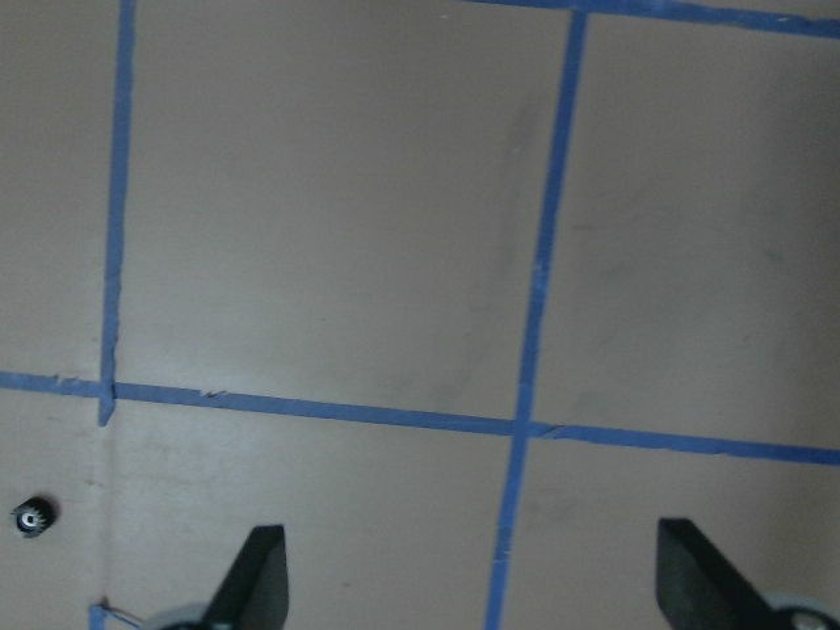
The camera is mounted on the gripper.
The horizontal offset in the image from the tool tip to the small dark bearing gear is 10in left.
Ignoring sideways offset, the small dark bearing gear is ahead of the fingertips along the tool axis by 8in.
